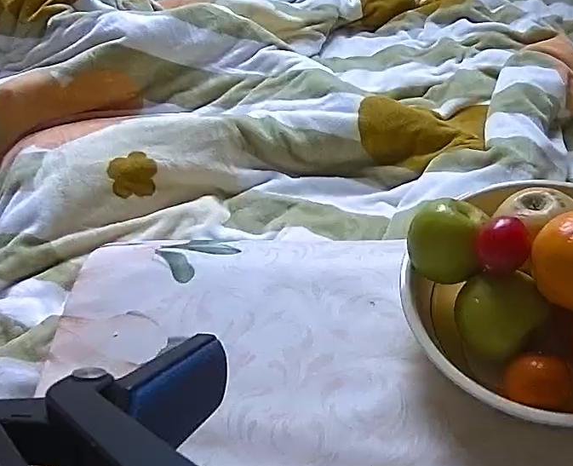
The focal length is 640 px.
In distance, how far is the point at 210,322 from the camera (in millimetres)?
390

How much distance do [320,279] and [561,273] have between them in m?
0.161

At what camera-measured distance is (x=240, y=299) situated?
1.318 ft

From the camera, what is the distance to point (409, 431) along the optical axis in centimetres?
32.0

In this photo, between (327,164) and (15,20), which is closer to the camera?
(327,164)

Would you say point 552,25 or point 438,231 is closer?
point 438,231

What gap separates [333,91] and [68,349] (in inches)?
21.77

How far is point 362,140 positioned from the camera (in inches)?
29.98

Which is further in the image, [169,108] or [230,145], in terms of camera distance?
[169,108]

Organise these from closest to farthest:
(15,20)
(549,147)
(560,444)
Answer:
1. (560,444)
2. (549,147)
3. (15,20)

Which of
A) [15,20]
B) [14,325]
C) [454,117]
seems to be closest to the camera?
[14,325]

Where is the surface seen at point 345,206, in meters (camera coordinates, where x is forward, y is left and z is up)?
(0.724, -0.067, 0.030)

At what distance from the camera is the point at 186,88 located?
2.954ft

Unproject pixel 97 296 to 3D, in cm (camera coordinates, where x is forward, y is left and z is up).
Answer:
(41.2, 12.8, -4.2)

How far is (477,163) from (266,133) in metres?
0.264

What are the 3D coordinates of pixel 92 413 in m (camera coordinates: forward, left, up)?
(0.092, 0.031, -0.027)

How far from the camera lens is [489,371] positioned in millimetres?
322

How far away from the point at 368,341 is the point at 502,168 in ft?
1.163

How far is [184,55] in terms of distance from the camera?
89.9cm

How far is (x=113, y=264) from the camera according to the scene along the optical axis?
0.434 m

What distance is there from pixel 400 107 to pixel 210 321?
0.475 metres

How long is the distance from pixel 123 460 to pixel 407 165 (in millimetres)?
698

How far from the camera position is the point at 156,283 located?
0.418 metres
